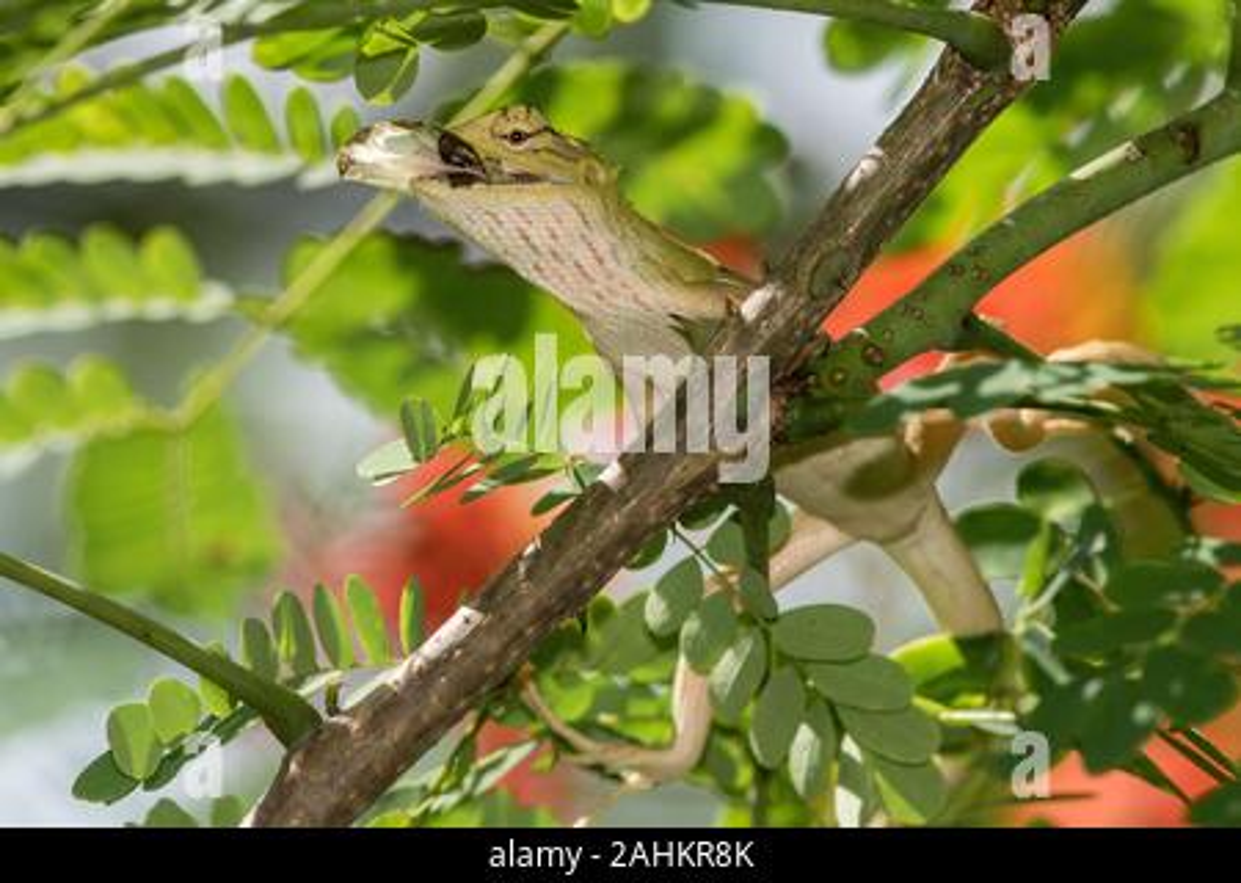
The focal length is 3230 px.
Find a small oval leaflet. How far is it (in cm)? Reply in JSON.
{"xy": [894, 732], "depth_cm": 45.5}
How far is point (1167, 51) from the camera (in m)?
0.54
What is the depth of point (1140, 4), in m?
0.54
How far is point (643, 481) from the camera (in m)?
0.41
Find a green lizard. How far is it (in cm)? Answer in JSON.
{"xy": [666, 318], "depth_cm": 50.2}
